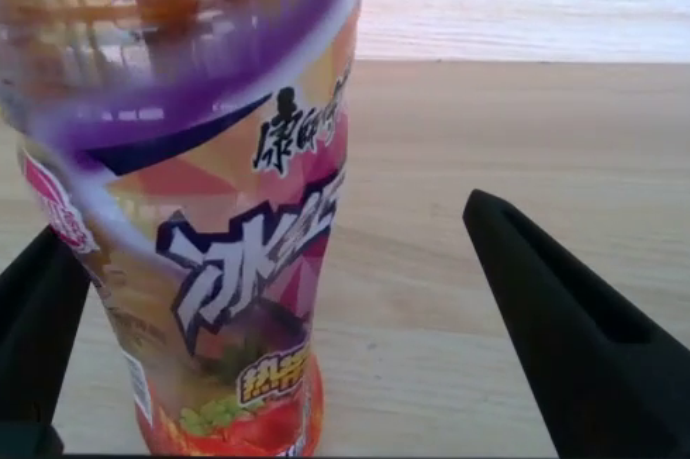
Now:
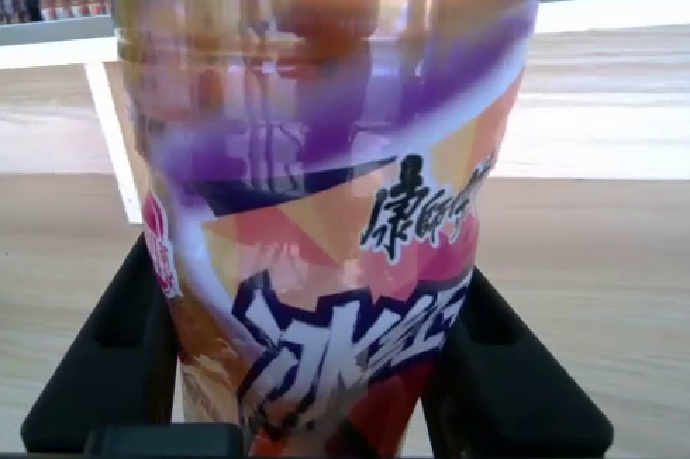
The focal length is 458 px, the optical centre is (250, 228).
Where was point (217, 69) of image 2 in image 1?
moved
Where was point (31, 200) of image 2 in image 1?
out of view
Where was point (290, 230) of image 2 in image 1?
moved
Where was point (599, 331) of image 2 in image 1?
[547, 209]
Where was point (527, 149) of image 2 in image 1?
[488, 22]
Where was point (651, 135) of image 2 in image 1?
[623, 3]
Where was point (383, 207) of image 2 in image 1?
moved
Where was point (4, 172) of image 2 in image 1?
out of view
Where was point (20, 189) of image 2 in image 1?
out of view
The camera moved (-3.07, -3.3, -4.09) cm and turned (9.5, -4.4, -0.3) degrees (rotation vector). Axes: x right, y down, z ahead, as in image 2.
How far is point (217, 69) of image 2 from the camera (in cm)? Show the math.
In image 1: it moved, so can't triangulate
Depth: about 5.7 cm
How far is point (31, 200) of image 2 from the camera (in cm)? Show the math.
In image 1: out of view, so can't triangulate
Depth: about 52.6 cm
